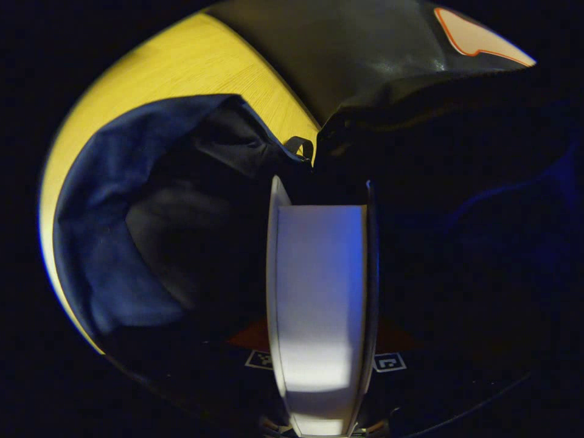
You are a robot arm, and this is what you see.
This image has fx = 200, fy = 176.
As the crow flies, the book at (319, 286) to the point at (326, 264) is 0.9 centimeters.
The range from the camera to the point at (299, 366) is 5.6 centimeters.
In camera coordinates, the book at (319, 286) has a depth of 6.2 centimeters.
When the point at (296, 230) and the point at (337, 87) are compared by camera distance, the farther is the point at (337, 87).
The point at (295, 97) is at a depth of 34.3 centimeters.
